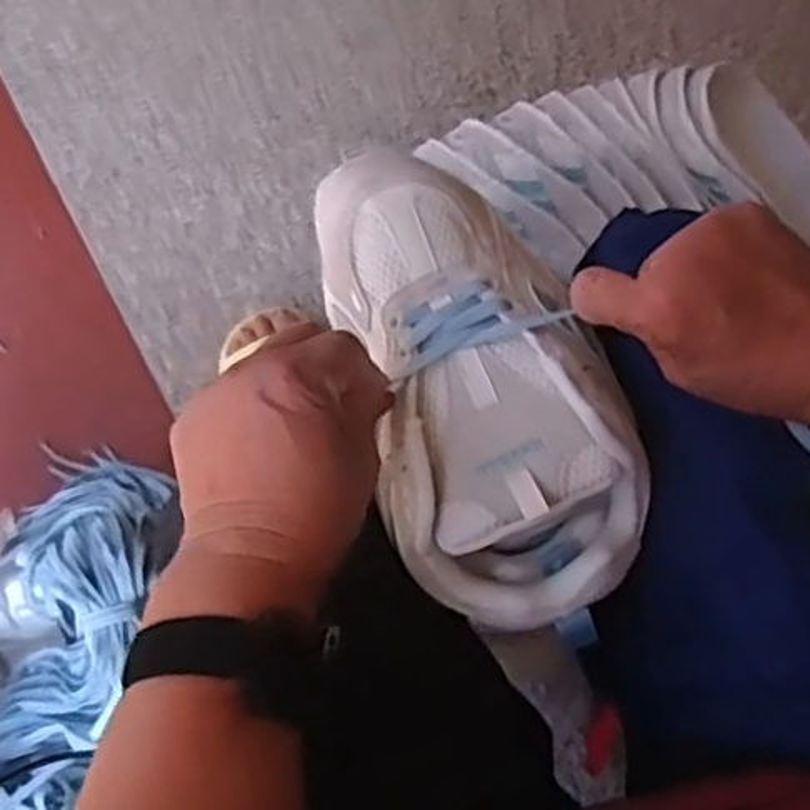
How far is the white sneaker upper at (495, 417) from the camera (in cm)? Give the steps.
Edges: (399, 152), (556, 623)
True size: about 22.4 cm
Size in pixels = sqrt((556 - 399)^2 + (623 - 152)^2) = 496 px
Focal length: about 970 px
Depth = focal length * true size / size in pixels = 970 * 22.4 / 496 = 43.8 cm
